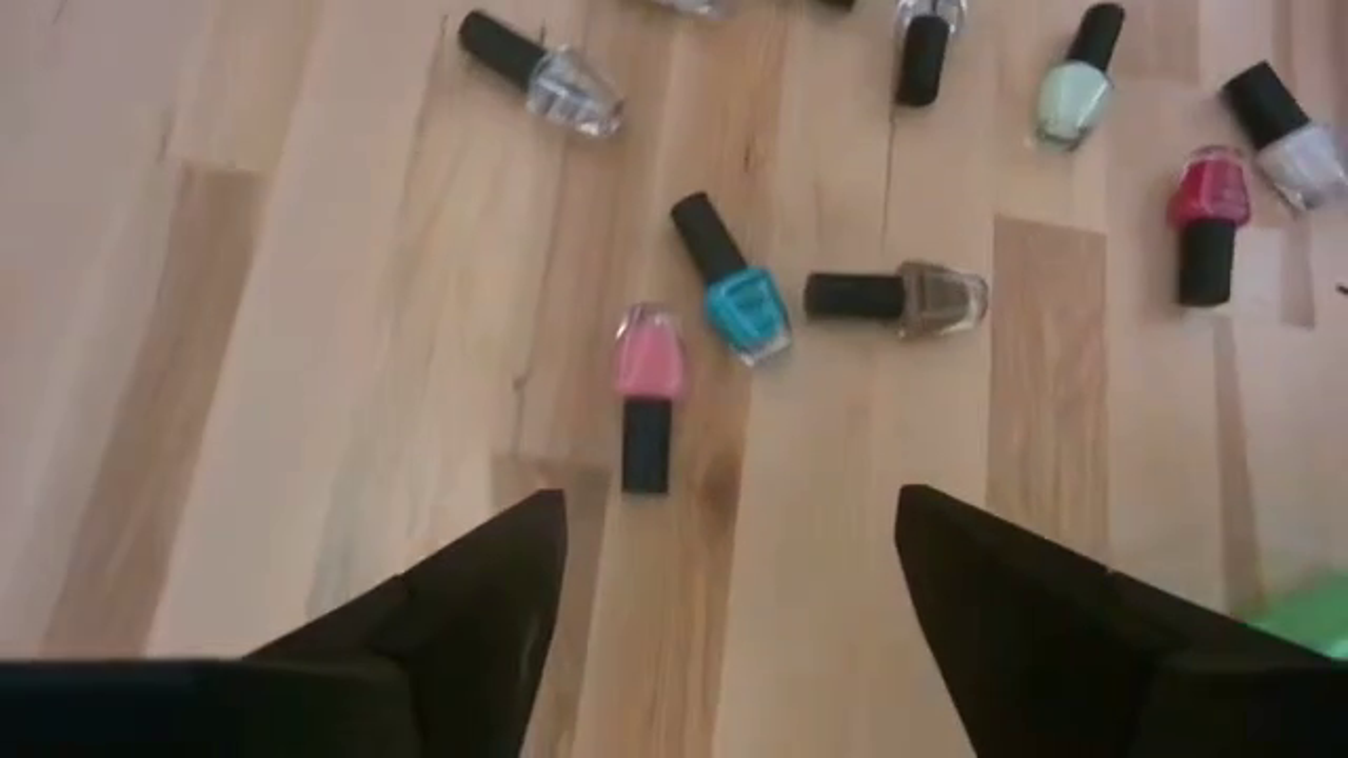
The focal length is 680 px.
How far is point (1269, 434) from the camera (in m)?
0.256
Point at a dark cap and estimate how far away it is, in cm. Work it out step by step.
Pixel: (1256, 95)
Endpoints: (1243, 73), (1283, 136)
Apparent size = √((1283 − 1243)² + (136 − 73)²) = 75 px
Physical size ≈ 3.0 cm
Depth = focal length × physical size ÷ apparent size = 680 × 3.0 ÷ 75 = 27.2 cm
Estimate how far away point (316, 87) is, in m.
0.249
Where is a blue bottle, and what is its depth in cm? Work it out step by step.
Pixel: (746, 312)
Endpoints: (688, 196), (769, 356)
Apparent size = √((769 − 688)² + (356 − 196)²) = 179 px
Physical size ≈ 6.2 cm
Depth = focal length × physical size ÷ apparent size = 680 × 6.2 ÷ 179 = 23.6 cm
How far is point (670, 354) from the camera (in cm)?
23.2
